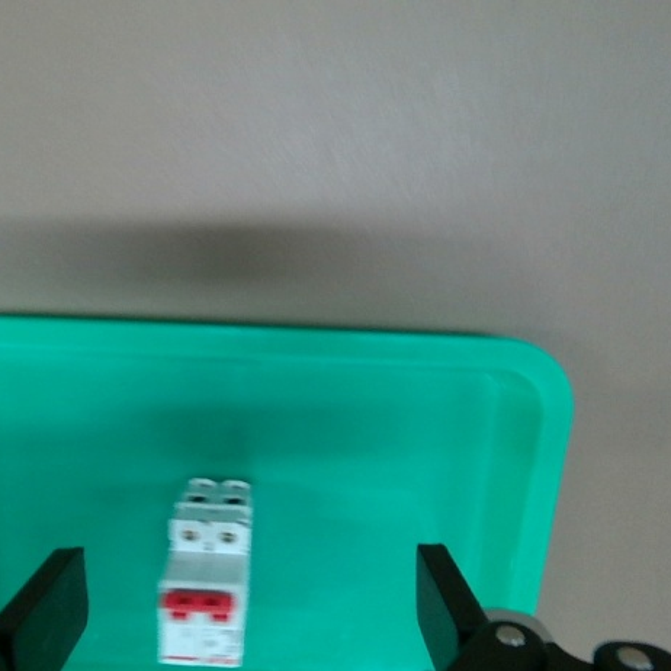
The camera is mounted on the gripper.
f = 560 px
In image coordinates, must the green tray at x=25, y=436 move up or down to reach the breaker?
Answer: down
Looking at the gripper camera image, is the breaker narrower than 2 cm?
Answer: nope
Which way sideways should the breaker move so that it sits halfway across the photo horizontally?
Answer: right
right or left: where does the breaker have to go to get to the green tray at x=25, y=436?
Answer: left
